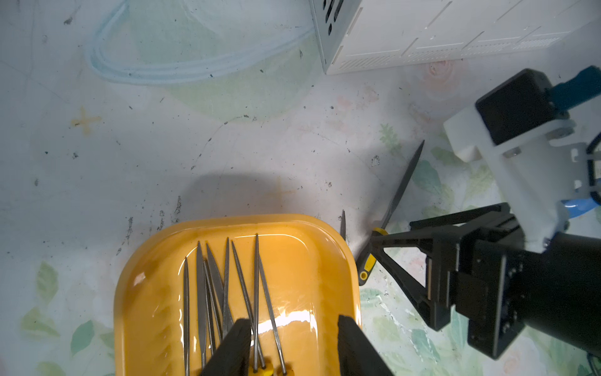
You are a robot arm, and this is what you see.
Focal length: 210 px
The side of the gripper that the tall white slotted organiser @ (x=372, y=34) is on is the right.
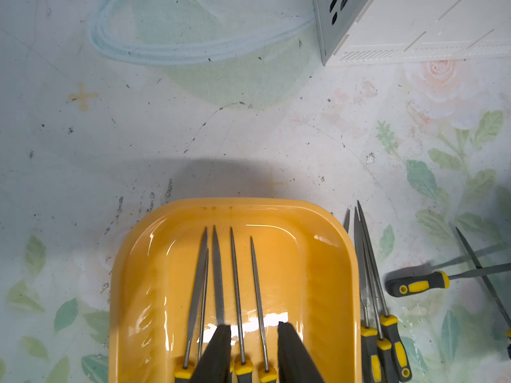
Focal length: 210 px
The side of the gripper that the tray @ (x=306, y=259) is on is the right.
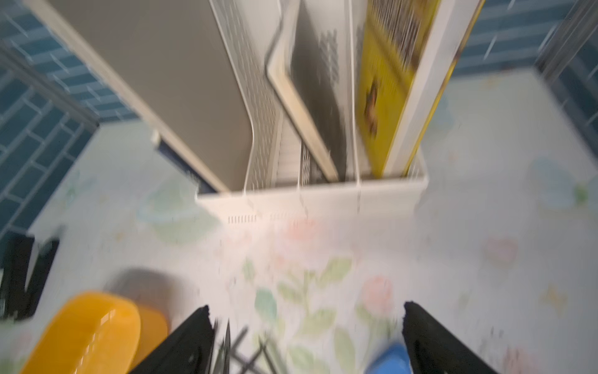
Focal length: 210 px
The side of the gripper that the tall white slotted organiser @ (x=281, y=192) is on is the left.
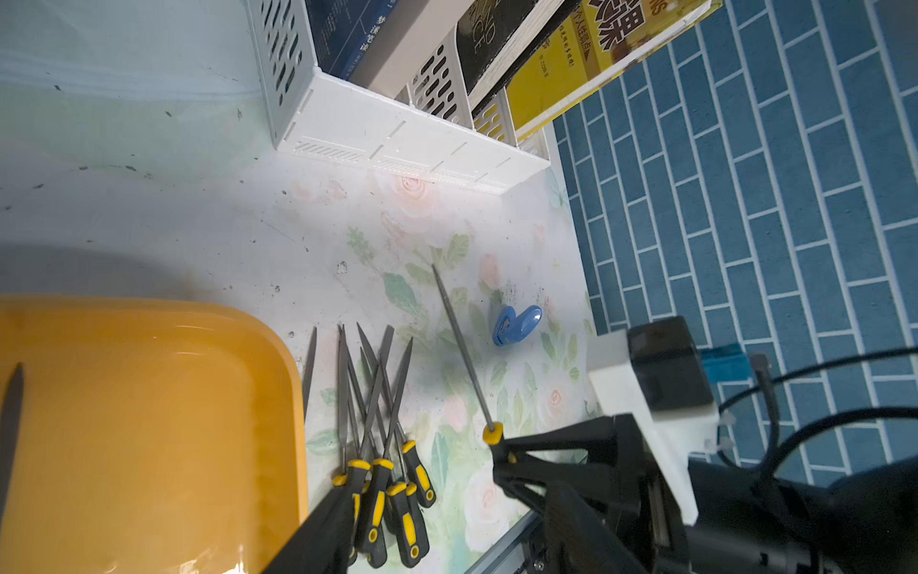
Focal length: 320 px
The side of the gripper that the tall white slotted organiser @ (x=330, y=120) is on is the left.
